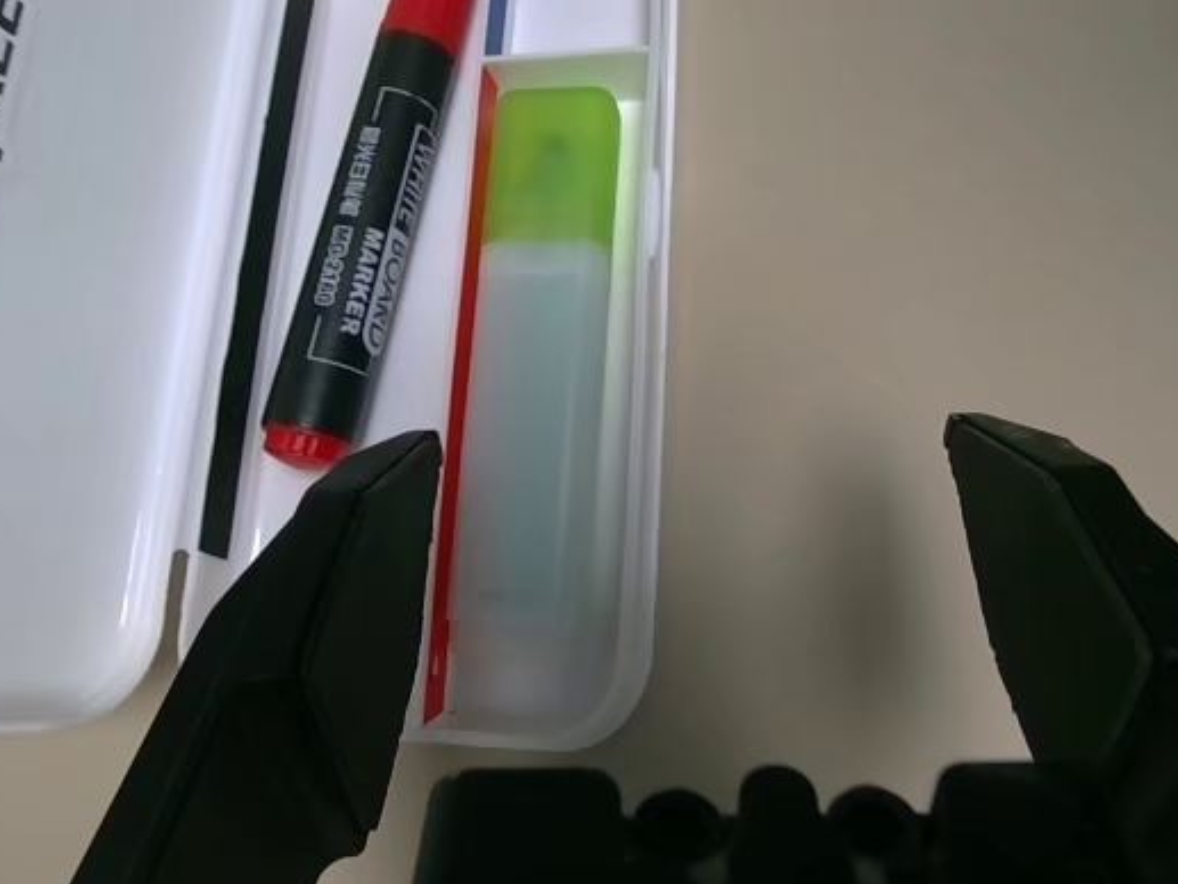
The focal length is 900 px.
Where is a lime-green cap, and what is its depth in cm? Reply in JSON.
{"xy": [557, 135], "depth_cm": 18.3}
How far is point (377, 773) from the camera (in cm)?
9.4
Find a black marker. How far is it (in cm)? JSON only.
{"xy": [333, 352], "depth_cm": 17.4}
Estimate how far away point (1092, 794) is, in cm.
6.1
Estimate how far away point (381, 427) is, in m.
0.18
